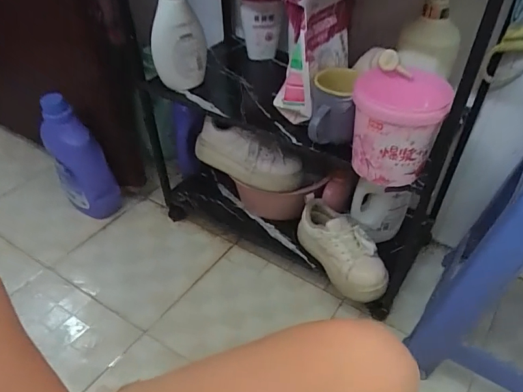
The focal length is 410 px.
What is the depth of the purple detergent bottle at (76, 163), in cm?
96.8
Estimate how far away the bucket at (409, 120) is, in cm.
62.3
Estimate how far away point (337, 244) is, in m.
0.811
